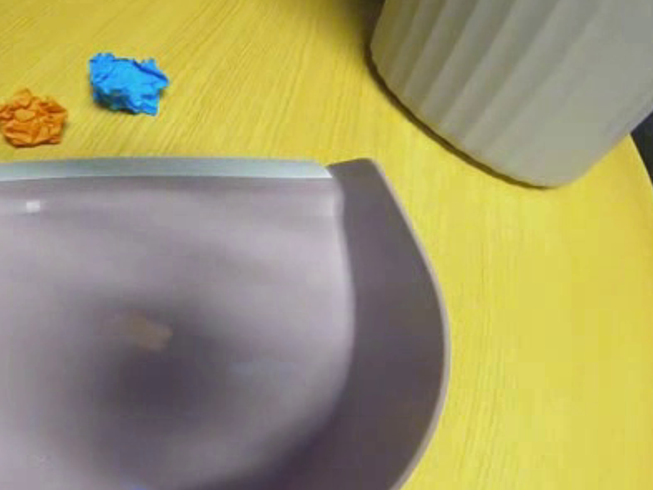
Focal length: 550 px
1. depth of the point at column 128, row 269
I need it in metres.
Roughly 0.158 metres
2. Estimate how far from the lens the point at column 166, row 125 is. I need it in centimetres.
Roughly 27.5 centimetres
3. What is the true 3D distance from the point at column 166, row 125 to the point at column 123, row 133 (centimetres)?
Roughly 2.5 centimetres
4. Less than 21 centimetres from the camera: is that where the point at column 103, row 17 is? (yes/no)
No
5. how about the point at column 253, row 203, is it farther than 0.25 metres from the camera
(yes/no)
No
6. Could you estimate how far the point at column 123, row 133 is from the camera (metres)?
Roughly 0.261 metres
